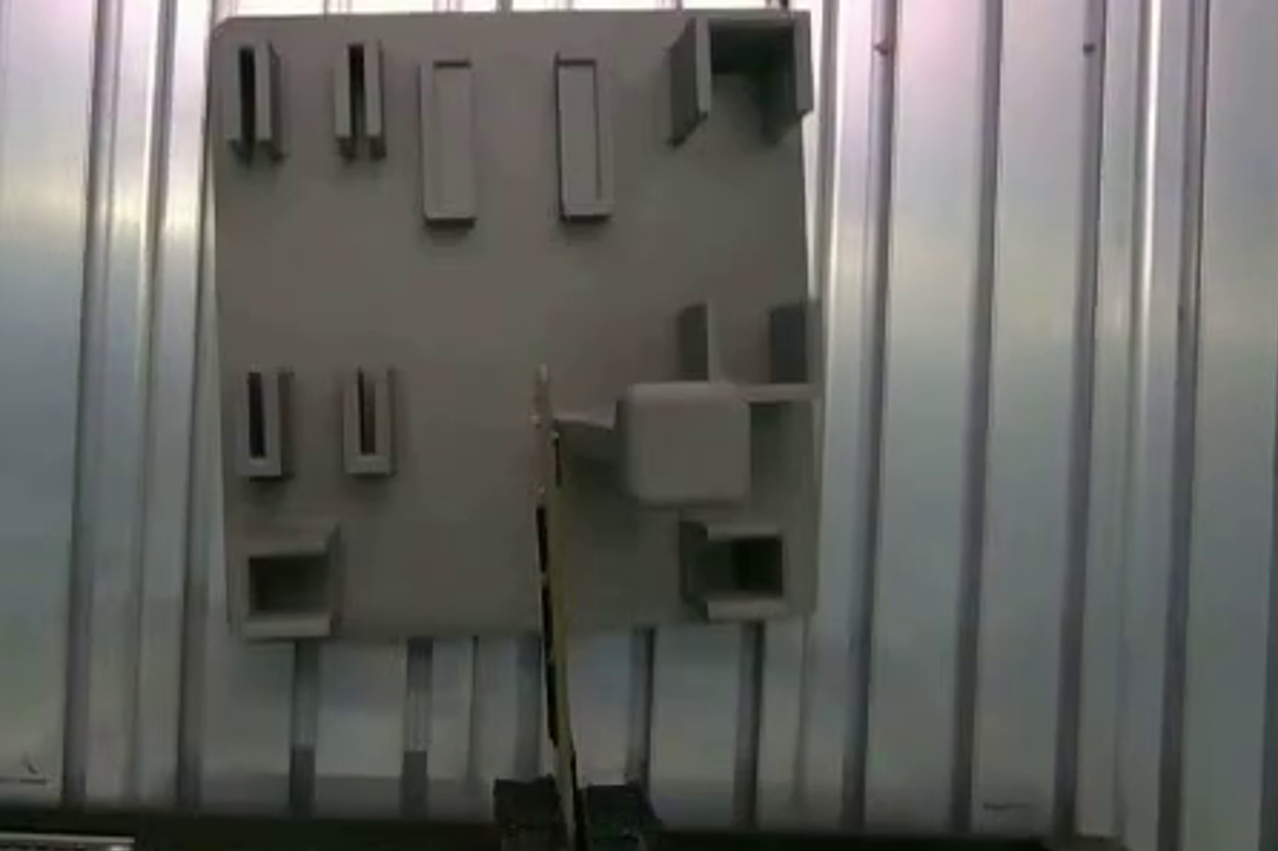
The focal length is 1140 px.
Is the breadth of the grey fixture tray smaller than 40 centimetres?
Yes
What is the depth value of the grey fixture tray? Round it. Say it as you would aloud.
Thirty-nine centimetres
